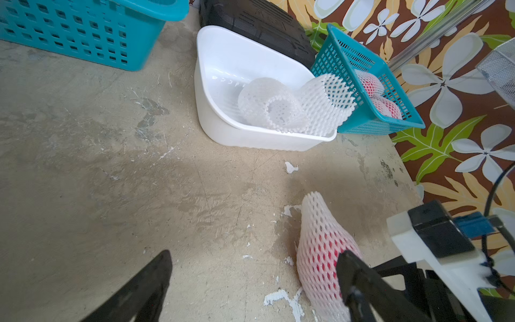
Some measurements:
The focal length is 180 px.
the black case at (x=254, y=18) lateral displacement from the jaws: 2 mm to the left
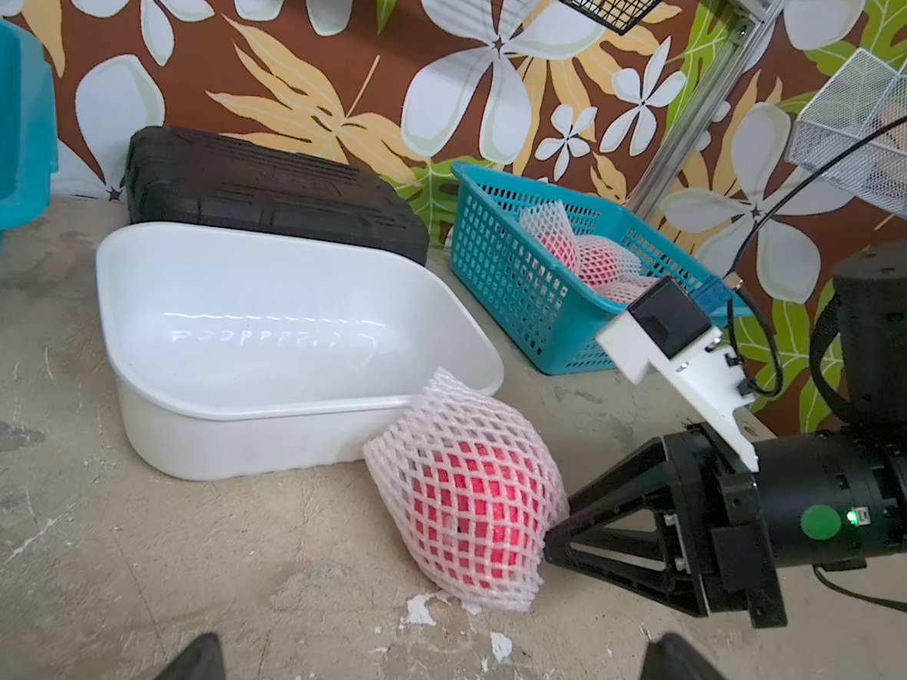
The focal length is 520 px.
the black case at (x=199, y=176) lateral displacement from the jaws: 179 mm to the left
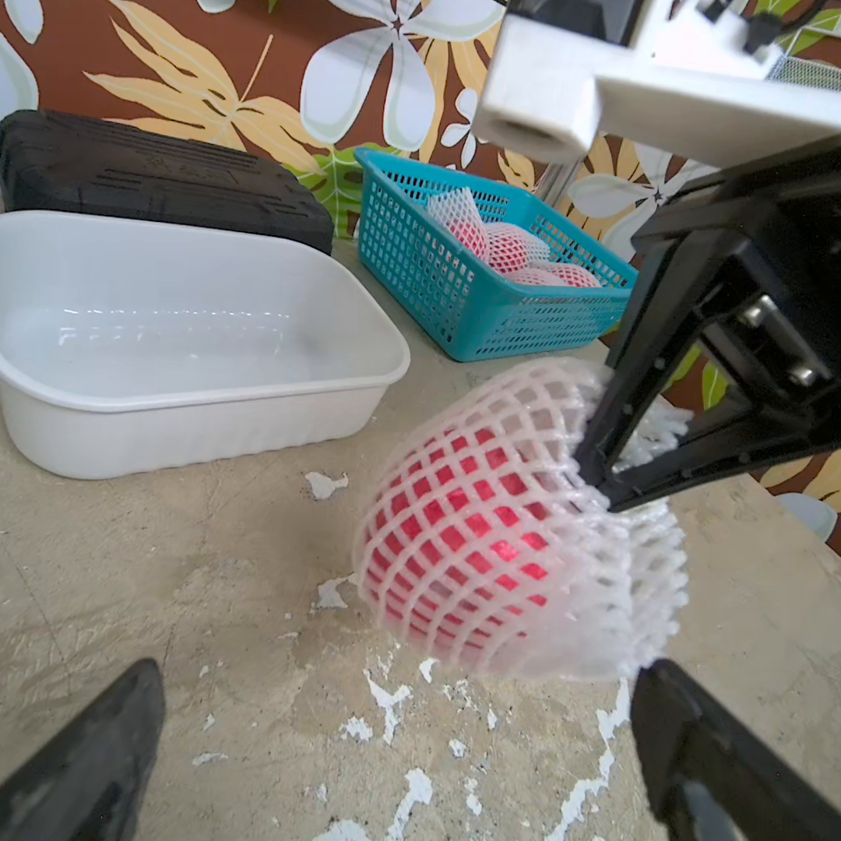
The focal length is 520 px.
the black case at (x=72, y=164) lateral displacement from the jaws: 229 mm to the left
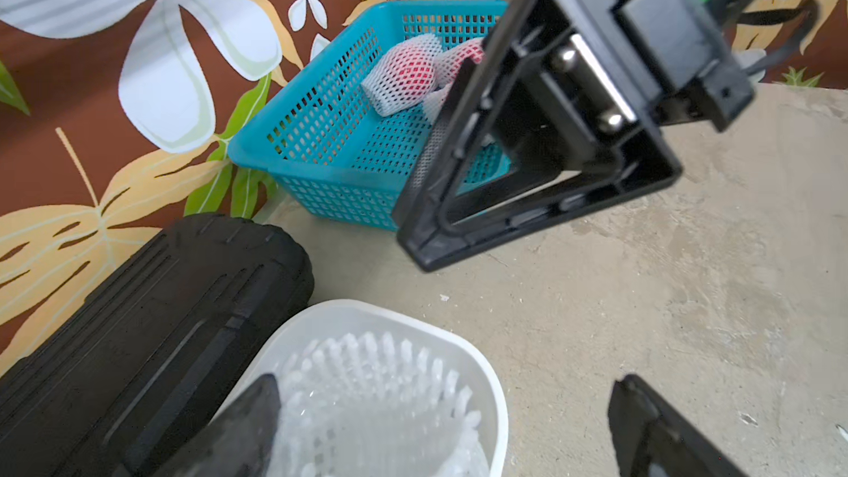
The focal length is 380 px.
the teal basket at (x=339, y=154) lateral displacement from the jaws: 134 mm to the left
